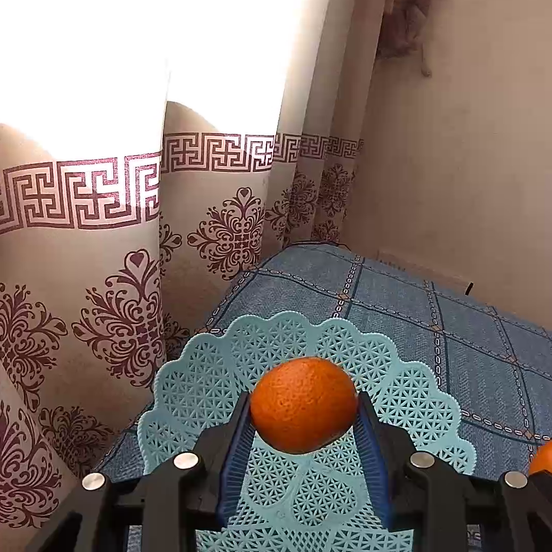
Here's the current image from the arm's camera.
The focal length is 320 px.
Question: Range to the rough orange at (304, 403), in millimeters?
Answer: Its depth is about 97 millimeters.

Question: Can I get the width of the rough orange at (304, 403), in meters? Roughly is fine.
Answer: 0.04 meters wide.

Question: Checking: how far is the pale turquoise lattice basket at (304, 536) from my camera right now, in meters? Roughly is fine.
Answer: The depth is 0.17 meters.

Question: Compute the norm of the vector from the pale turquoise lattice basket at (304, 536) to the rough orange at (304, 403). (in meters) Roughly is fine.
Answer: roughly 0.14 meters

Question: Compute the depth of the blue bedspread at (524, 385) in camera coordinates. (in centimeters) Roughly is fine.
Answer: Estimated at 34 centimeters.

